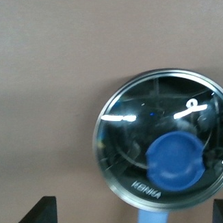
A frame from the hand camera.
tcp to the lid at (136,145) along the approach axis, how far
About 14.8 cm along the axis.
